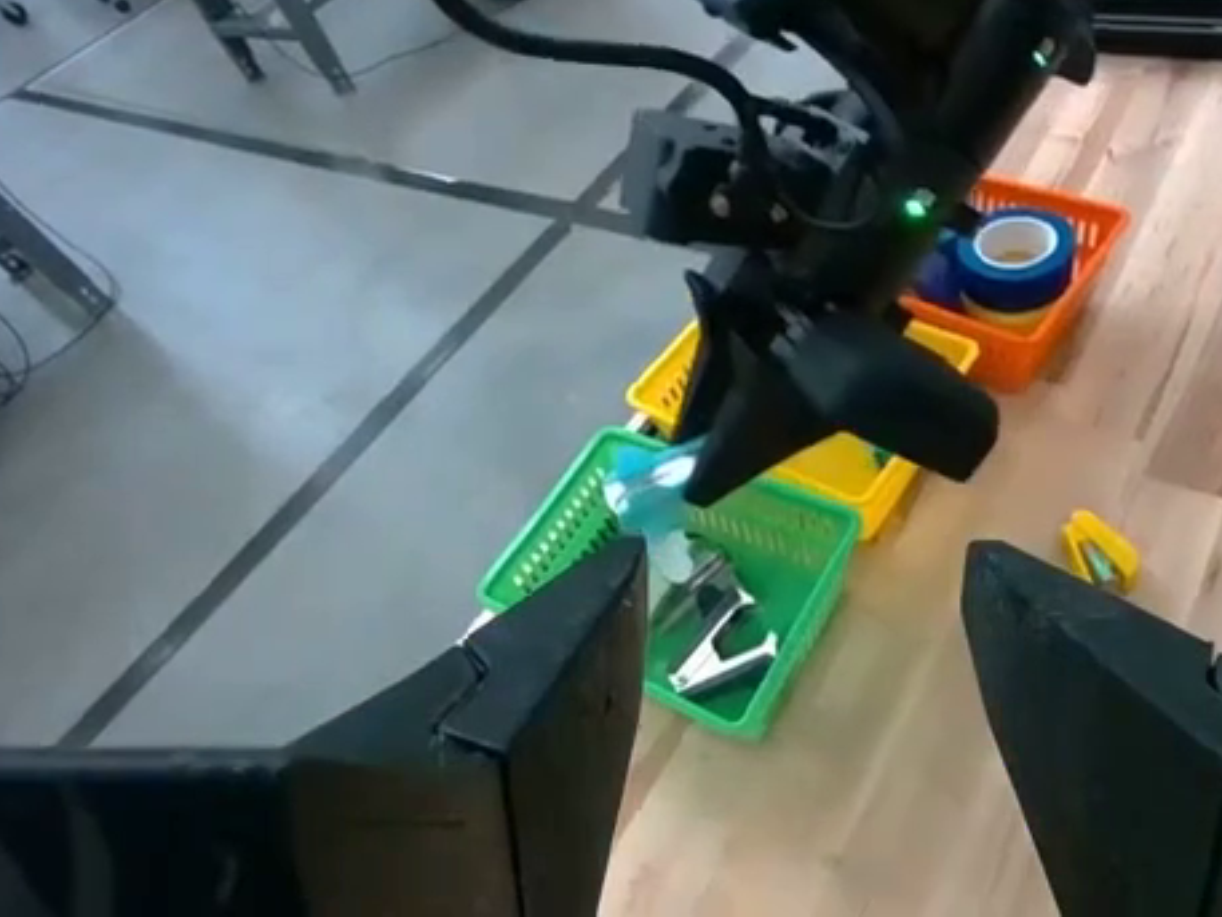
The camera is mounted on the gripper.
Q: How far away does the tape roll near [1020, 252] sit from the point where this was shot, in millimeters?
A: Approx. 482mm
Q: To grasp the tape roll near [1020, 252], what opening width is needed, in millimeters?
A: Approx. 60mm
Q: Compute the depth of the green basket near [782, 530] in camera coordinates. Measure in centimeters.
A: Approx. 42.6cm
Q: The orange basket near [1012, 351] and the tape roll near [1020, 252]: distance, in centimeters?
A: Approx. 6.9cm
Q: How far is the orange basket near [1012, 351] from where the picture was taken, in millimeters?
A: Approx. 449mm
